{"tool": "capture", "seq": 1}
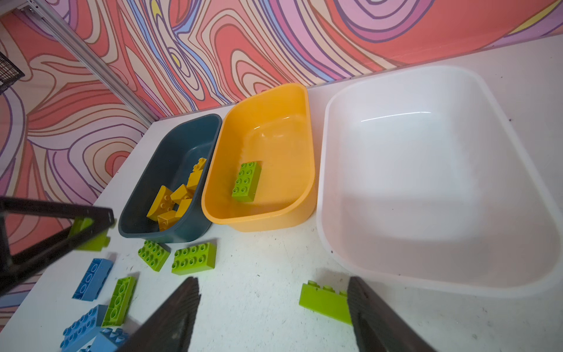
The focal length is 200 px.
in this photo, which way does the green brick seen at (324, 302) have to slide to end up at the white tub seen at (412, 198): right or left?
right
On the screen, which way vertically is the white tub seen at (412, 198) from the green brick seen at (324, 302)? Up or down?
up
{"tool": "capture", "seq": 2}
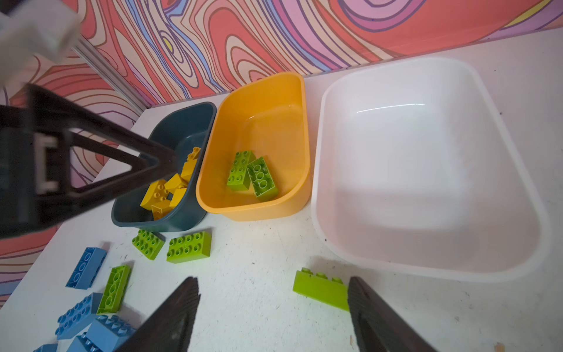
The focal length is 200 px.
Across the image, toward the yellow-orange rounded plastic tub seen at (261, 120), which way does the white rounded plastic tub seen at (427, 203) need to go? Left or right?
left
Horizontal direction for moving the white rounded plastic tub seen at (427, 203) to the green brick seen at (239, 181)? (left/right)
left
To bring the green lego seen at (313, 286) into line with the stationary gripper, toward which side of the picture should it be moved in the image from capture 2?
left
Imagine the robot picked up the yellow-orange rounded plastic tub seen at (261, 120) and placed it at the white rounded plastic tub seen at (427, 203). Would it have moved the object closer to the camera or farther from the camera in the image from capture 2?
closer
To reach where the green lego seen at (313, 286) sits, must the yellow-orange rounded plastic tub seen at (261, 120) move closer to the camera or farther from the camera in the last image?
closer
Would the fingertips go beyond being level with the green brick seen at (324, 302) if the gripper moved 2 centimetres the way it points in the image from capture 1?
no
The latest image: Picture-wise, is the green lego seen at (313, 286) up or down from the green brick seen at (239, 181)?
down
